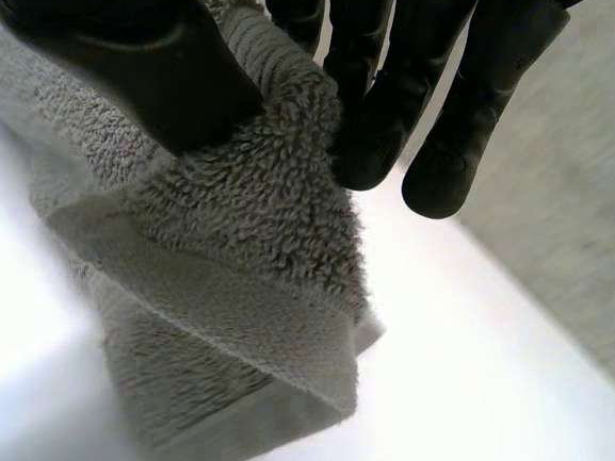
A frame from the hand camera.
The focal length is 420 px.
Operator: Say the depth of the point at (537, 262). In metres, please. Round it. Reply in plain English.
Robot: From where the picture was taken, the point at (537, 262) is about 0.59 metres away.
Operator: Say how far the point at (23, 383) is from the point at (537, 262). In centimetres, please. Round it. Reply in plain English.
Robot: The distance separating the point at (23, 383) and the point at (537, 262) is roughly 61 centimetres.
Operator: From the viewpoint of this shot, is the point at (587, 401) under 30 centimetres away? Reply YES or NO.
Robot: NO
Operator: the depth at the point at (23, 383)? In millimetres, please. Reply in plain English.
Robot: Relative to the camera, the point at (23, 383) sits at a depth of 181 millimetres.
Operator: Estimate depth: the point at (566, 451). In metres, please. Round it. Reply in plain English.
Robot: The point at (566, 451) appears at a camera distance of 0.38 metres.
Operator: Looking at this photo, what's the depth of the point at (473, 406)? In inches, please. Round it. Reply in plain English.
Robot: Seen from the camera, the point at (473, 406) lies at a depth of 14 inches.
